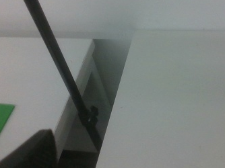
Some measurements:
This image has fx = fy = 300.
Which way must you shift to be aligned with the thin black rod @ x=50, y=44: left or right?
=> left
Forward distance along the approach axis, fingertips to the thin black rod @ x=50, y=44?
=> 38.2 centimeters
